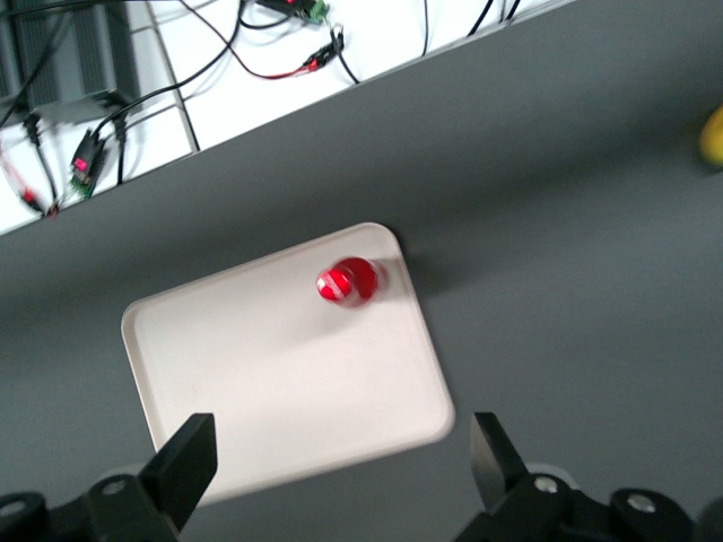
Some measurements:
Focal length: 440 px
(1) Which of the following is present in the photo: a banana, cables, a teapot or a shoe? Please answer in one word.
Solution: Cables
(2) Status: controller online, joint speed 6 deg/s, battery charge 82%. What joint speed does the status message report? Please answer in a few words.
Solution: 6 deg/s
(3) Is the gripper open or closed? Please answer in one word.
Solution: Open
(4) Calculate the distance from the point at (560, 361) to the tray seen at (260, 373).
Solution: ~35.9cm
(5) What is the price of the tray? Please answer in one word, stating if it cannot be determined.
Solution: Unknown
